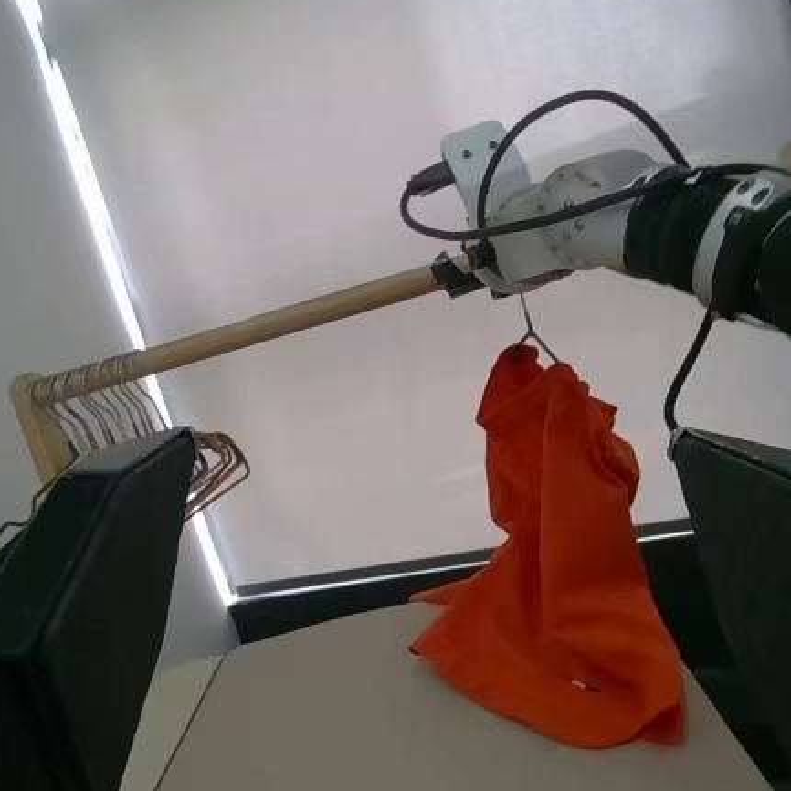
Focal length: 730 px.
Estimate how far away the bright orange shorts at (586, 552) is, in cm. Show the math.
Real span ≈ 21.8 cm
Edge pixels: (527, 726), (624, 441)
Span in pixels = sqrt((624 - 527)^2 + (726 - 441)^2) = 301 px
Depth = focal length * real span / span in pixels = 730 * 21.8 / 301 = 52.9 cm
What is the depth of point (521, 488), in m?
0.580
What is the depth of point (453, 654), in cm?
56.5
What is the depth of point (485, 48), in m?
1.218
